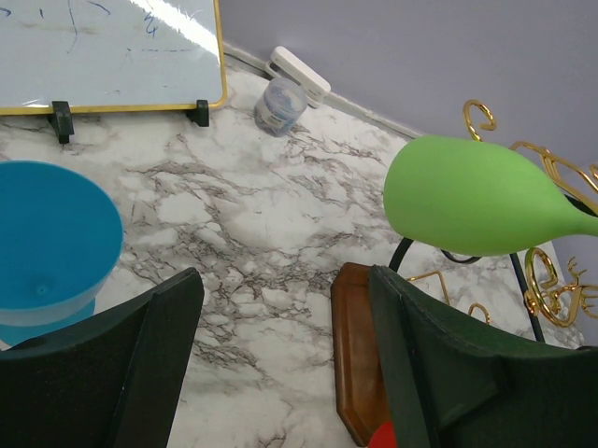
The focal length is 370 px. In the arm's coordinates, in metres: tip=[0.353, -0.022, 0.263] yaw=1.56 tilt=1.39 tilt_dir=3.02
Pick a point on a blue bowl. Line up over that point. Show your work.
Blue bowl: pixel (61, 224)
Going straight down, the gripper lands at: (157, 356)
Offset right in the image ~ -0.094 m
Offset up in the image ~ 0.061 m
Image right, in the arm's axes = (cos(yaw), sin(yaw)) = (cos(1.56), sin(1.56)) = (0.011, 1.000)
Image up, in the arm's axes = (-sin(yaw), cos(yaw)) = (-1.000, 0.011)
Move = offset right * image right + offset up * image up = -0.094 * (0.011, 1.000) + 0.061 * (-1.000, 0.011) = (-0.062, -0.093) m
New position = tip + move = (0.353, -0.022) + (-0.062, -0.093) = (0.291, -0.115) m
Length of the move = sqrt((-0.062)**2 + (-0.093)**2) = 0.112 m
Lined up before the move (within 0.02 m)? 0.112 >= 0.02, so no
